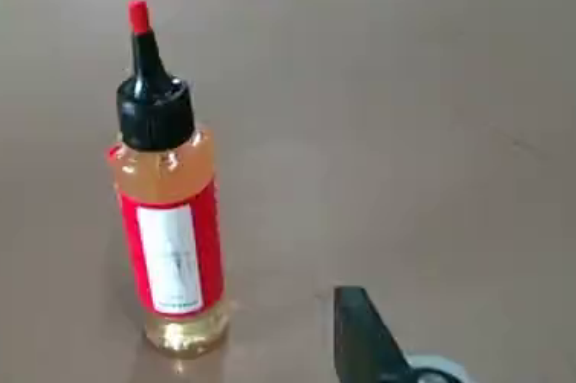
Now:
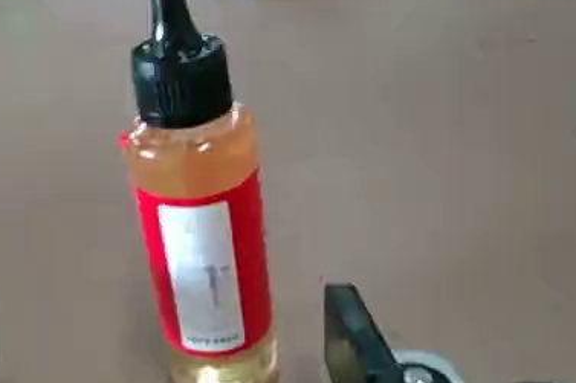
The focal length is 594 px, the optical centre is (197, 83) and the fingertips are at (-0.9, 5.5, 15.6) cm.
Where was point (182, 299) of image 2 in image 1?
[154, 276]
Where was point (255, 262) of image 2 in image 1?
[211, 247]
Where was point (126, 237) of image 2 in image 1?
[102, 214]
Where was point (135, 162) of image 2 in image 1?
[118, 174]
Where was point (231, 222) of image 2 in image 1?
[193, 219]
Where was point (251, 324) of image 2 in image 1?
[207, 292]
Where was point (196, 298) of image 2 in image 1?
[165, 275]
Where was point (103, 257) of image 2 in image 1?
[83, 232]
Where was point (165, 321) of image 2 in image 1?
[140, 291]
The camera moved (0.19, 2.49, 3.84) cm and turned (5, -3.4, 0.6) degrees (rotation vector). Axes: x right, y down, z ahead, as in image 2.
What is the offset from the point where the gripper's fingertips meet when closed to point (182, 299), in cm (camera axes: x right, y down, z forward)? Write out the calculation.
Match in image 1: (154, 276)
Lens distortion: small
Corrected for the turn = (154, 276) rotated by (-5, 3.4, -0.6) degrees = (191, 335)
Shift in y = 335 − 299 = 36 px
Pixels from centre = 335 − 83 = 252 px
Depth = (focal length × move down − pixels from centre × move ahead) ÷ shift = (594 × 2.49 − 252 × 3.84) ÷ 36 = (1479.06 − 967.68) ÷ 36 = 511.38 ÷ 36 = 14.2 cm
Right of the camera = (x − centre x) × depth ÷ focal length = (182 − 197) × 14.2 ÷ 594 = -0.4 cm
Down from the camera = (y − centre y) × depth ÷ focal length = (299 − 83) × 14.2 ÷ 594 = 5.2 cm
Offset = (right, down, depth) − fingertips = (-0.4, 5.2, 14.2) − (-0.9, 5.5, 15.6) = (0.5, -0.3, -1.4) cm
Would closing now pinch that exact spot? yes
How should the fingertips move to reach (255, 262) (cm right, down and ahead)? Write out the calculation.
Match in image 1: (211, 247)
Lens distortion: small
Corrected for the turn = (211, 247) rotated by (-5, 3.4, -0.6) degrees = (249, 305)
Shift in y = 305 − 262 = 43 px
Pixels from centre = 305 − 83 = 222 px
Depth = (focal length × move down − pixels from centre × move ahead) ÷ shift = (594 × 2.49 − 222 × 3.84) ÷ 43 = (1479.06 − 852.48) ÷ 43 = 626.58 ÷ 43 = 14.6 cm
Right of the camera = (x − centre x) × depth ÷ focal length = (255 − 197) × 14.6 ÷ 594 = 1.4 cm
Down from the camera = (y − centre y) × depth ÷ focal length = (262 − 83) × 14.6 ÷ 594 = 4.4 cm
Offset = (right, down, depth) − fingertips = (1.4, 4.4, 14.6) − (-0.9, 5.5, 15.6) = (2.3, -1.1, -1.0) cm
Would closing now pinch that exact spot? maybe
